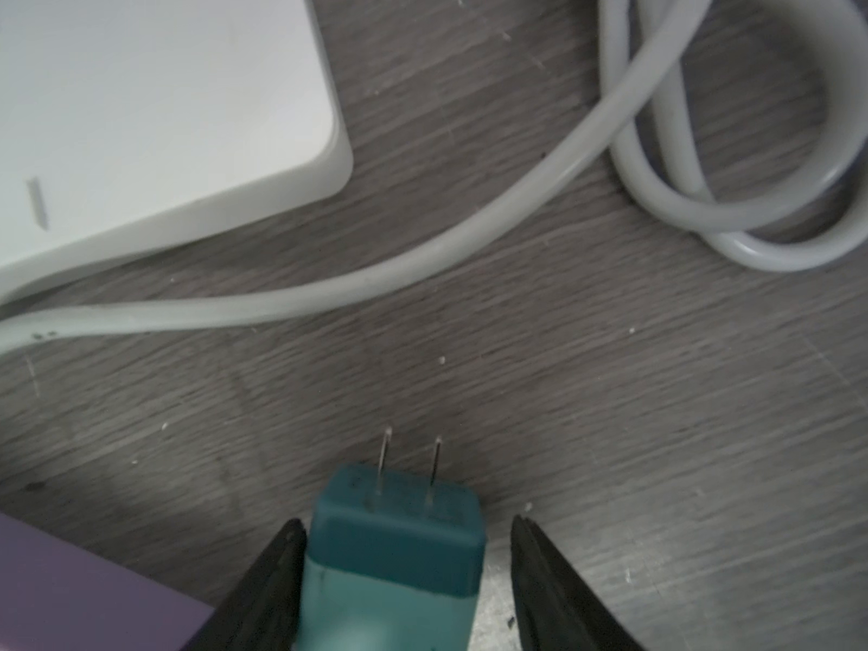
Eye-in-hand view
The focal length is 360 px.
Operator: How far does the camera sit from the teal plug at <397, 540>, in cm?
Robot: 7.8 cm
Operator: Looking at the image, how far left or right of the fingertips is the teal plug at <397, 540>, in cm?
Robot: Left 0.4 cm
